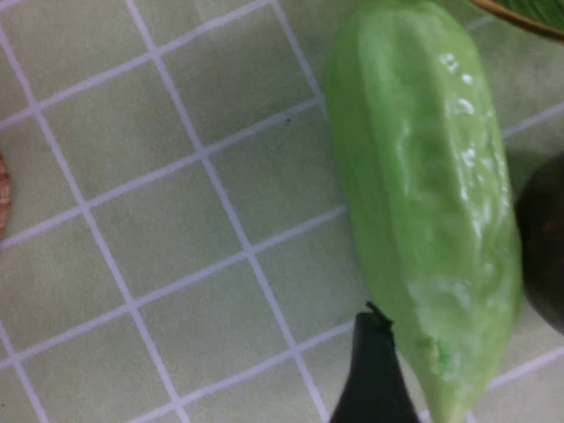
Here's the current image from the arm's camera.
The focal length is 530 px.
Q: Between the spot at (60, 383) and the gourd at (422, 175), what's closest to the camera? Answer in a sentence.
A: The closer one is the gourd at (422, 175).
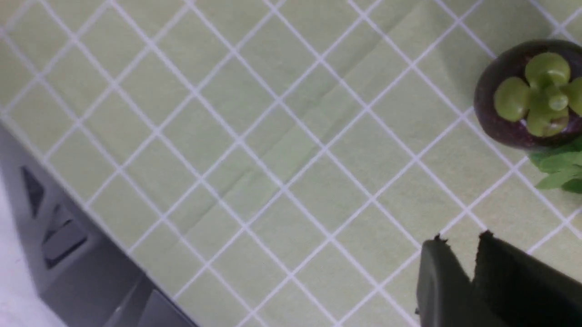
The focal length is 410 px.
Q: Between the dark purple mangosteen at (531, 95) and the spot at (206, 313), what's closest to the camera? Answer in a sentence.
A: The closer one is the dark purple mangosteen at (531, 95).
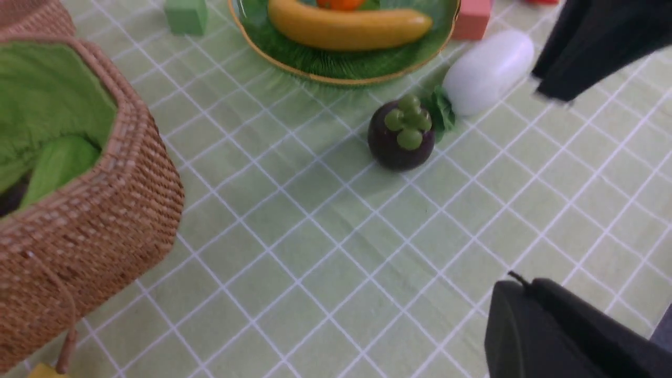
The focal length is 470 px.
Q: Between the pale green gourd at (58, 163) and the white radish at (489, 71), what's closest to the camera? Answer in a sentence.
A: The closer one is the pale green gourd.
